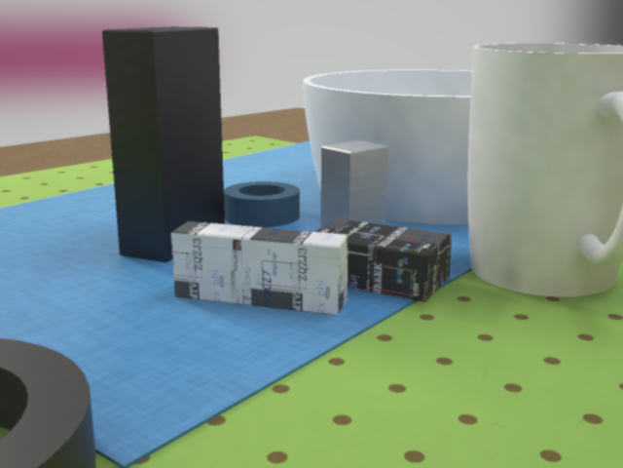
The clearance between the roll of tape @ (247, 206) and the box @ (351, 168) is 4 centimetres.
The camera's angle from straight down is 73 deg.
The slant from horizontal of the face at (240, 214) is 90 deg.
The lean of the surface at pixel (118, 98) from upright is 0 deg.
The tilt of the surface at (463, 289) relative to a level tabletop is 0 deg.
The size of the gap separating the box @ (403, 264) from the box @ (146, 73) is 8 centimetres.
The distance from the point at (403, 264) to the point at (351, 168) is 9 centimetres.
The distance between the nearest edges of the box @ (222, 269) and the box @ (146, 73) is 4 centimetres.
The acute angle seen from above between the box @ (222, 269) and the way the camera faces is 75 deg.
